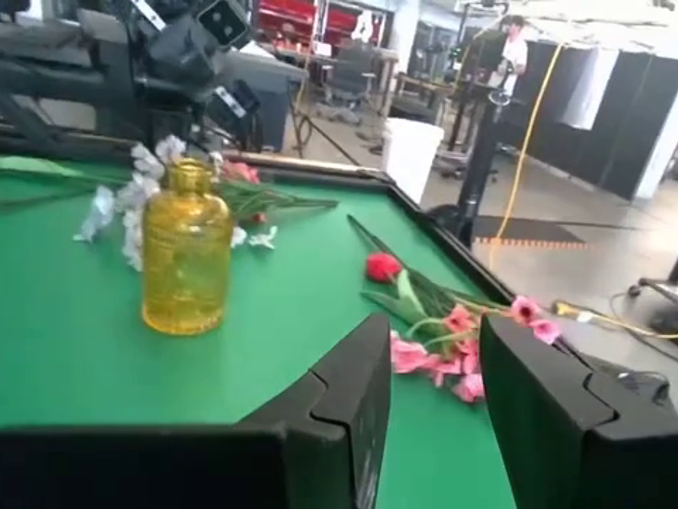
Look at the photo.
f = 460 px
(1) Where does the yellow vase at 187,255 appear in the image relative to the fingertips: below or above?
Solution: above
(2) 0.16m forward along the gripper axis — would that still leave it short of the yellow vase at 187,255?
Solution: yes
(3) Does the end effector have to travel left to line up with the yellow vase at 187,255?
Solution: yes
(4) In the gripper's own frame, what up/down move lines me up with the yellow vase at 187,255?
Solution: down by 0.055m
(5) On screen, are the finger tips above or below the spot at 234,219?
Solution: below
